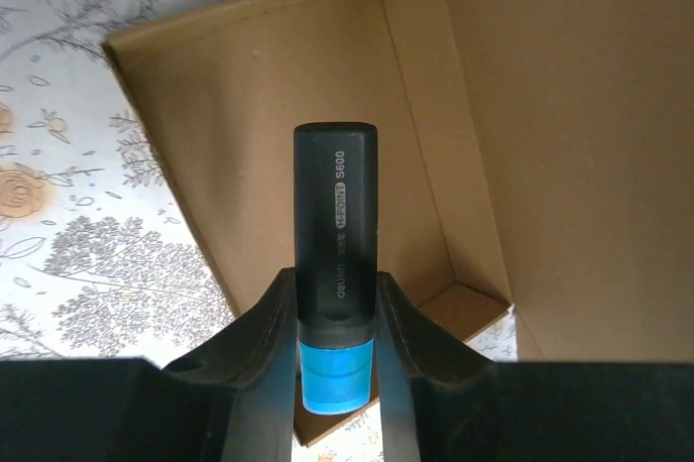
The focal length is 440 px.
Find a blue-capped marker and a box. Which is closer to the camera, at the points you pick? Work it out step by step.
Blue-capped marker: pixel (334, 144), depth ≈ 11.7 cm
Box: pixel (415, 53), depth ≈ 29.1 cm
Depths: 11.7 < 29.1
Closer: blue-capped marker
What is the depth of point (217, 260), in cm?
28.6
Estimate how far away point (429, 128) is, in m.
0.313
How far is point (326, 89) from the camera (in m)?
0.292
